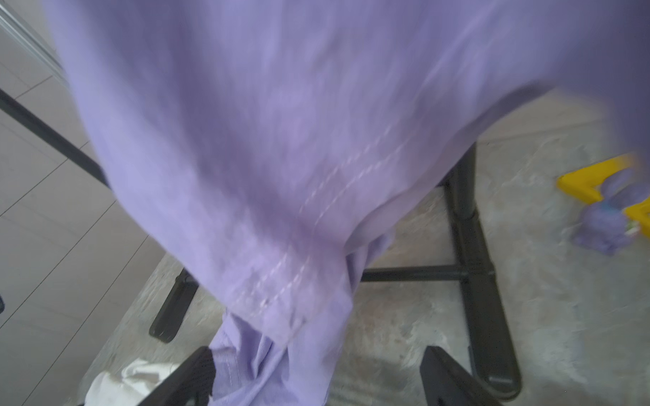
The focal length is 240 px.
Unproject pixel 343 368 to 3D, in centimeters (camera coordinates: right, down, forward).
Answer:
(2.5, 20.6, 30.7)

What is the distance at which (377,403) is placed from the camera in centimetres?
27.0

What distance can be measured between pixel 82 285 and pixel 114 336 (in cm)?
15.4

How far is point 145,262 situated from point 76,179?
267 millimetres

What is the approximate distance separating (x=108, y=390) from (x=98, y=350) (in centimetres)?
48.6

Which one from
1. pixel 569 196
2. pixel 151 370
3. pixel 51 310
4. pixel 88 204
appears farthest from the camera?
pixel 88 204

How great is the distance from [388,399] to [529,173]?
0.361 m

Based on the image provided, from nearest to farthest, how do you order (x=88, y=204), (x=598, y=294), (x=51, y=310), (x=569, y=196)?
1. (x=598, y=294)
2. (x=569, y=196)
3. (x=51, y=310)
4. (x=88, y=204)

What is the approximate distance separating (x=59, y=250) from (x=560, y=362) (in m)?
0.943

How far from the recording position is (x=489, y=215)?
0.358 m

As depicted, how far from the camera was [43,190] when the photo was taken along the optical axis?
1.809ft

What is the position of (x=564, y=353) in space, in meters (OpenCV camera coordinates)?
(0.239, 0.140, 0.237)

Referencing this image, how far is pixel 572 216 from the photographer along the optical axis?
0.312m

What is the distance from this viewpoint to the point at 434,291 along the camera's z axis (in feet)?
1.056

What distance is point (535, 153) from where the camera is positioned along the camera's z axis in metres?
0.392

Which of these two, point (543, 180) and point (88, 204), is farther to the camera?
point (88, 204)

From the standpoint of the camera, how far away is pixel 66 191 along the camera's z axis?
0.584m

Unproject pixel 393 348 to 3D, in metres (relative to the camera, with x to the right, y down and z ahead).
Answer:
(0.087, 0.175, 0.299)

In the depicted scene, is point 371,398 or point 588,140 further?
point 588,140

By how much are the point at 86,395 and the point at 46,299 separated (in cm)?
23.2

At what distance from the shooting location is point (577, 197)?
0.322 meters

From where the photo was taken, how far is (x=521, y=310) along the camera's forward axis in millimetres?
272

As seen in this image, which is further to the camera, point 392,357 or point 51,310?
point 51,310
